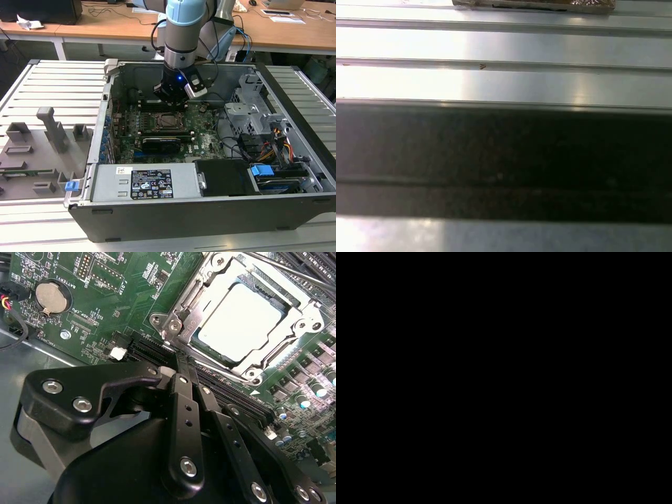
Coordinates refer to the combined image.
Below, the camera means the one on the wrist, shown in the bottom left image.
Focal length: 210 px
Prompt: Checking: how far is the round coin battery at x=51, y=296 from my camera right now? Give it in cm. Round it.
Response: approximately 13 cm

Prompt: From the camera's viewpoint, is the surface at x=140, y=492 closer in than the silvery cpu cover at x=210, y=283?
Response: yep

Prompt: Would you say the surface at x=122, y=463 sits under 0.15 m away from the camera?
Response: yep

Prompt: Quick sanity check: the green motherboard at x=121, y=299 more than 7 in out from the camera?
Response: nope

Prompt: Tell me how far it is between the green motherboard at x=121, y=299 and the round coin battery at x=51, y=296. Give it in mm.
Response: approximately 45 mm

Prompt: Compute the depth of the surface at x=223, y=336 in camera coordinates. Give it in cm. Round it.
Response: approximately 14 cm

